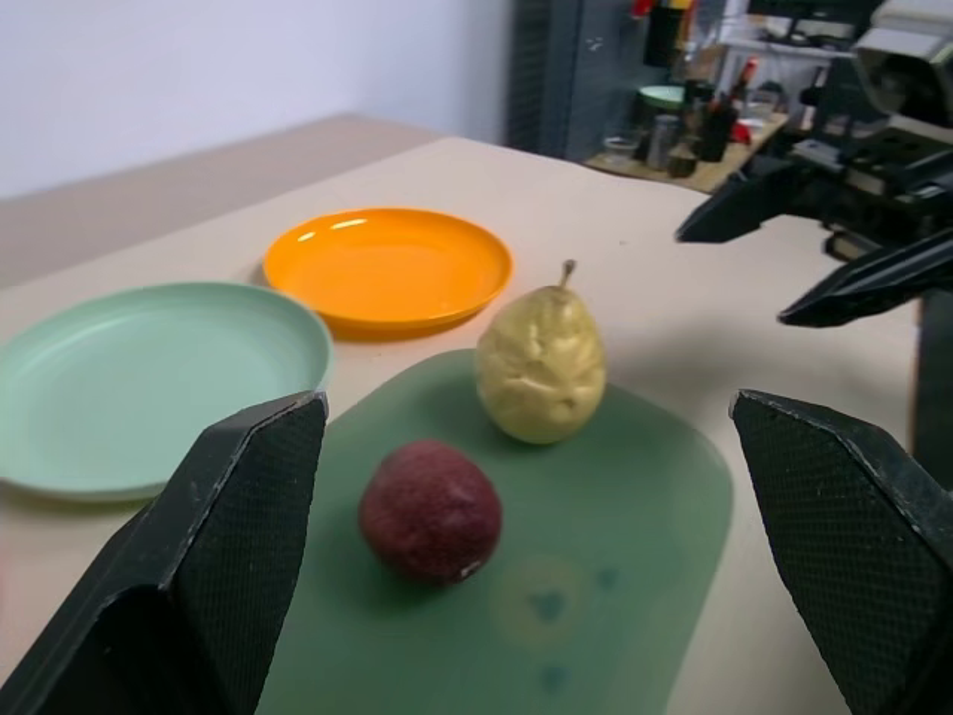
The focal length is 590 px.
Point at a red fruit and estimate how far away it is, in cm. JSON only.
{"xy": [431, 510], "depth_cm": 22.1}
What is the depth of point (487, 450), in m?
0.32
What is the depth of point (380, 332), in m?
0.40
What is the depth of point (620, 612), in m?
0.24
